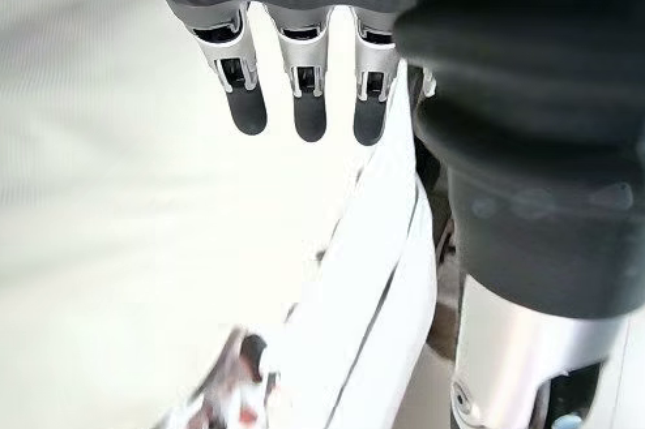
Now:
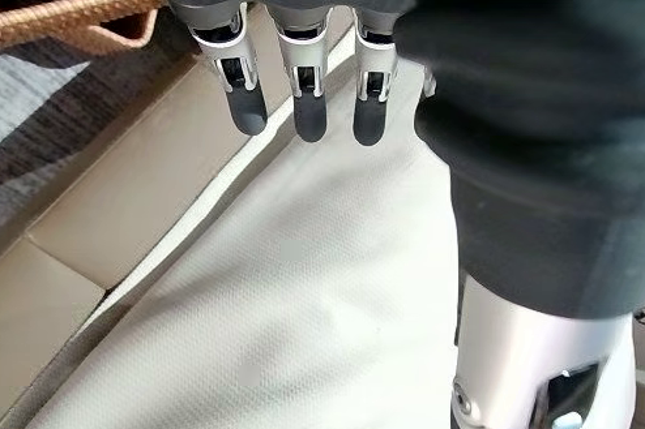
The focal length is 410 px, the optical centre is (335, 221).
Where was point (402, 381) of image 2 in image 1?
[139, 224]
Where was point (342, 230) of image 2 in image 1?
[70, 60]
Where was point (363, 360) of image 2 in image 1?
[85, 195]
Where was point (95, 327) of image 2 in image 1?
out of view
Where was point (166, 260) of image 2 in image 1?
out of view
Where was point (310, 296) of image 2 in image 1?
[16, 120]
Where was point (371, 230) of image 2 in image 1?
[105, 64]
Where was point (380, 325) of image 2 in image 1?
[109, 162]
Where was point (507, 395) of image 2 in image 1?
on the gripper
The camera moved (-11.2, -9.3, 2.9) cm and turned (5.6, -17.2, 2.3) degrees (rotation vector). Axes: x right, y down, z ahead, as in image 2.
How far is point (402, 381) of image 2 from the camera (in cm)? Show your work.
In image 1: (139, 224)
Lens distortion: small
With the camera's turn undone = (139, 224) rotated by (-5.6, 17.2, -2.3) degrees = (275, 267)
Shift in x = 275 - 402 = -127 px
Pixels from centre = 275 - 335 = -60 px
Depth = (focal length * move right - pixels from centre * move ahead) / shift = (410 * (-11.2) - (-60) * 2.9) / (-127) = (-4592 - (-174)) / (-127) = -4418 / (-127) = 34.8 cm
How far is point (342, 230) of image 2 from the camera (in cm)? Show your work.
In image 1: (70, 60)
Lens distortion: small
With the camera's turn undone = (70, 60) rotated by (-5.6, 17.2, -2.3) degrees = (220, 129)
Shift in x = 220 - 342 = -122 px
Pixels from centre = 220 - 335 = -115 px
Depth = (focal length * move right - pixels from centre * move ahead) / shift = (410 * (-11.2) - (-115) * 2.9) / (-122) = (-4592 - (-333.5)) / (-122) = -4258.5 / (-122) = 34.9 cm
